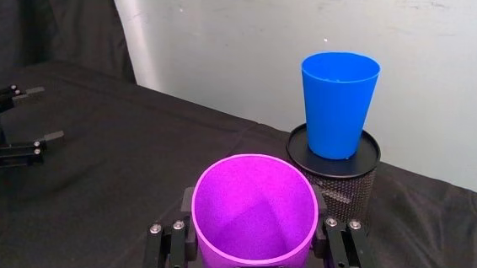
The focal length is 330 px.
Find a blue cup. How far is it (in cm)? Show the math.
Position in the image: (334, 121)
Opposite edges: (340, 52), (340, 158)
Size in the image = 158 - 52 = 106 px
True size: about 9.4 cm
Distance from the camera = focal length * true size / size in the image = 330 * 9.4 / 106 = 29.3 cm
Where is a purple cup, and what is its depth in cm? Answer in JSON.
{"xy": [254, 206], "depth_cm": 16.7}
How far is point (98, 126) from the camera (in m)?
0.535
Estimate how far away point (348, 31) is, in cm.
66.6
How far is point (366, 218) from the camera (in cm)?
34.8
